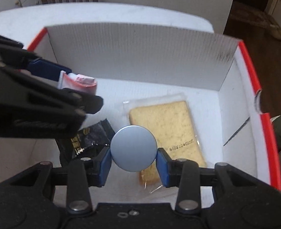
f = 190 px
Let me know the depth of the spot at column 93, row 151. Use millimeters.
roughly 208 mm
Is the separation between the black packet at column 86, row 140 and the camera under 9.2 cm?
no
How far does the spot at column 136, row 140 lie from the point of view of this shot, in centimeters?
roughly 13.3 cm
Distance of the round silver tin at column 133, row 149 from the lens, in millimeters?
roughly 133 mm
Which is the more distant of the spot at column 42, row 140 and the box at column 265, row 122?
the spot at column 42, row 140
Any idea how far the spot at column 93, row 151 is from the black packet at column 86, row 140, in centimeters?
roughly 1.6 cm
